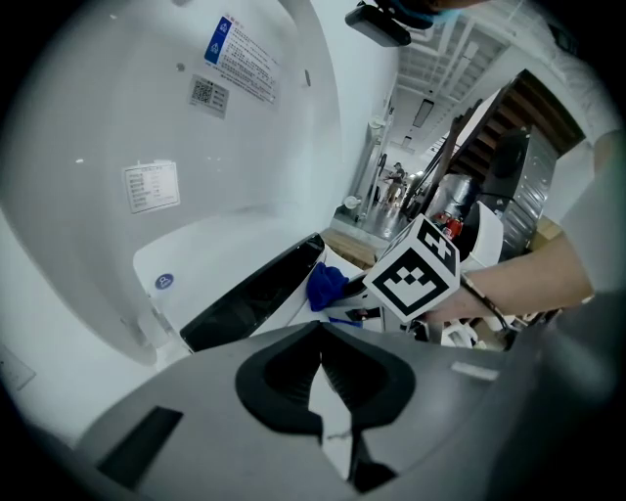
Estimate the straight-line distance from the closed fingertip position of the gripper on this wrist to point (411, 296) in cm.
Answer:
8.9

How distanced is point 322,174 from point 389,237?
1.266m

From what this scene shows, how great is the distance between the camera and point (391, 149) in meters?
3.949

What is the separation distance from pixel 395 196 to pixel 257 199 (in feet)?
16.682

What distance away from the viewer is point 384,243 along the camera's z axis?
1.240 m

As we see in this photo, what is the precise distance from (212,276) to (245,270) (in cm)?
3.8

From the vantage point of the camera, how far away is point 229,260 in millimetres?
163

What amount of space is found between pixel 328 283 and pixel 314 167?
0.881ft

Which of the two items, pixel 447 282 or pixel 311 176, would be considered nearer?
pixel 447 282

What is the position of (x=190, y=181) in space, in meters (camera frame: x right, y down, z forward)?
(-0.124, -0.069, 0.115)

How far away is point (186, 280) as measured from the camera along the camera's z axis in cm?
12.3

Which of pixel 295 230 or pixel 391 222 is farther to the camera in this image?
pixel 391 222

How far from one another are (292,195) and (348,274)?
223 millimetres

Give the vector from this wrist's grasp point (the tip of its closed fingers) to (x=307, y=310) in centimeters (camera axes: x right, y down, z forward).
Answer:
(-1.7, 4.4, 11.7)

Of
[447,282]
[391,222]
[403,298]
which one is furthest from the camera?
[391,222]

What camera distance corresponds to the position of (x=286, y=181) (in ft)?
0.882

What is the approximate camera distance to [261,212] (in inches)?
9.20

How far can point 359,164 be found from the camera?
56.46 inches

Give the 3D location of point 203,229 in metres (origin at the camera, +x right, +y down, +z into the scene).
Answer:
(-0.124, -0.024, 0.145)

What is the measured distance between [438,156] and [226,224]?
4161mm

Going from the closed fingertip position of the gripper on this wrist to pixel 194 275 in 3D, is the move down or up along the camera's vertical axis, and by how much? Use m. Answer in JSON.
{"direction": "up", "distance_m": 0.026}

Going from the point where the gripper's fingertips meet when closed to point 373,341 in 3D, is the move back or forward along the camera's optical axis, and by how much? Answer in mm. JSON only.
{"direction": "back", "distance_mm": 41}

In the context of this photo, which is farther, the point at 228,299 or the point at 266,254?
the point at 266,254

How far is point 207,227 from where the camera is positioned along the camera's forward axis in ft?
0.488

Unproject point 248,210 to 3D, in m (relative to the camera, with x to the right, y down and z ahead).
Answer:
(-0.096, -0.059, 0.207)

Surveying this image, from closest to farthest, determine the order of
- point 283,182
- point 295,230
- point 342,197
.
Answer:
point 283,182 < point 295,230 < point 342,197

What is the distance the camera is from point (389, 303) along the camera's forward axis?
5.46 inches
